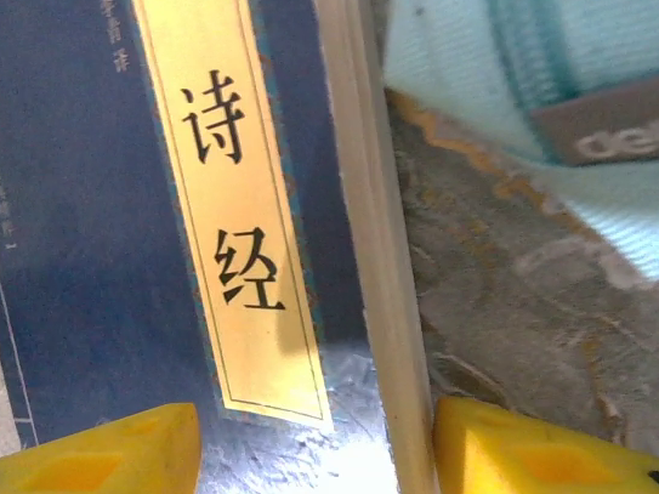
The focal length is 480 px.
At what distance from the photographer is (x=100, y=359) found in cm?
12.1

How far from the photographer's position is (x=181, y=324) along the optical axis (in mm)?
105

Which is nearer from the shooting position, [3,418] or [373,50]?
[373,50]

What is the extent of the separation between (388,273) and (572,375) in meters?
0.040

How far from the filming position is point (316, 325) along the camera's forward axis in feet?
0.279

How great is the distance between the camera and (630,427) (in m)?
0.086

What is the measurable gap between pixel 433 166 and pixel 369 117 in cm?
1.8

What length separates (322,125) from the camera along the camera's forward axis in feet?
0.245

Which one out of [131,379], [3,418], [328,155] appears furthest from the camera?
[3,418]

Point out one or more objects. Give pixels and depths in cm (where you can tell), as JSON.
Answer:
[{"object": "yellow title label", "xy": [234, 196], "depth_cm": 8.8}, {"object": "pale teal fabric pouch", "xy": [492, 51]}]

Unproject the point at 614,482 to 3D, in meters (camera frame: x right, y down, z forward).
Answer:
(0.037, 0.031, 0.063)

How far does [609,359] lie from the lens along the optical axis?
0.085 meters

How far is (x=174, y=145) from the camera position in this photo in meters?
0.094

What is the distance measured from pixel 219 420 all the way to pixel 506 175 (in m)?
0.079

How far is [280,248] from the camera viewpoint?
0.085 metres

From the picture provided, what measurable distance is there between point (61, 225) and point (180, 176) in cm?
4.6

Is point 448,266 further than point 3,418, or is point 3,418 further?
point 3,418

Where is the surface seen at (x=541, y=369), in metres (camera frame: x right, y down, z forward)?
(0.040, 0.023, 0.090)
